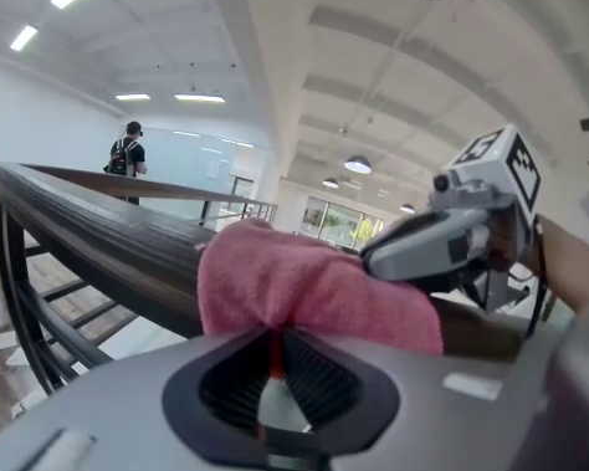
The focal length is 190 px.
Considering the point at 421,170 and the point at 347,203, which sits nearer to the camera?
the point at 421,170

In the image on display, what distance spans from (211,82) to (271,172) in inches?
103.64

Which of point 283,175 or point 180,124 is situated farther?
point 283,175

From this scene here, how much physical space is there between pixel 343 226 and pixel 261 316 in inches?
269.29

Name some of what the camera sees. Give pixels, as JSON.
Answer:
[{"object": "handrail", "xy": [108, 233]}, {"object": "cloth", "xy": [307, 290]}]

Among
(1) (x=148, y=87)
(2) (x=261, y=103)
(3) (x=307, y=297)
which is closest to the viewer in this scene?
(3) (x=307, y=297)

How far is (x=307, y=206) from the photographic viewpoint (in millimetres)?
6763

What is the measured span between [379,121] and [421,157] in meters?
1.796

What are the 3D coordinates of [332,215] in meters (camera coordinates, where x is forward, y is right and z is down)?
(6.698, 1.356, -0.707)

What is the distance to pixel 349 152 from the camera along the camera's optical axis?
17.845 ft

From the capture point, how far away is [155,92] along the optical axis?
3.537 meters

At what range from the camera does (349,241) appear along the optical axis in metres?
6.753

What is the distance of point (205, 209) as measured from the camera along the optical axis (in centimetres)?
131.2

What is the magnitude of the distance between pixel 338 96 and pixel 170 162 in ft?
14.080

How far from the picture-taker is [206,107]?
13.280ft

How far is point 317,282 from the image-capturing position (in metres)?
0.122

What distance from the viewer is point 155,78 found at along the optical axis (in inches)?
119.29

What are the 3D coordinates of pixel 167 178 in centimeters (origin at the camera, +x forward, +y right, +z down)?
(411.9, -328.0, -150.2)
